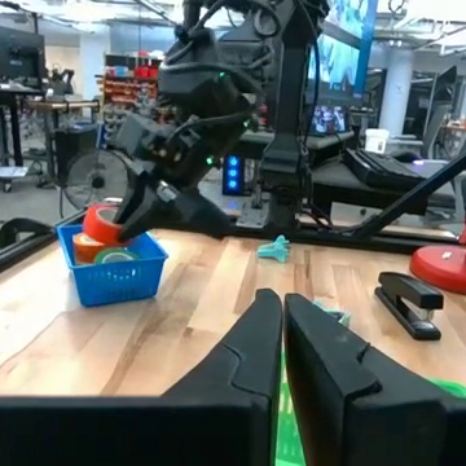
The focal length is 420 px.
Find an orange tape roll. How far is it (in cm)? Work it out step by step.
Pixel: (101, 231)
Edge pixels: (103, 206), (103, 244)
Size in the image = 244 - 206 = 38 px
Real size: about 4.5 cm
Distance from the camera = focal length * real size / size in the image = 420 * 4.5 / 38 = 49.7 cm
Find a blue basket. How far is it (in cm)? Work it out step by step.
Pixel: (115, 282)
Edge pixels: (69, 266), (162, 266)
Size in the image = 162 - 69 = 93 px
Real size: about 9.7 cm
Distance from the camera = focal length * real size / size in the image = 420 * 9.7 / 93 = 43.8 cm
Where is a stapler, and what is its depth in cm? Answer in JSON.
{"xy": [400, 286], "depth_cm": 49.0}
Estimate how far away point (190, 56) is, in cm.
40.0
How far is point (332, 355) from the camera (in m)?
0.072
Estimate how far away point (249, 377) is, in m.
0.063
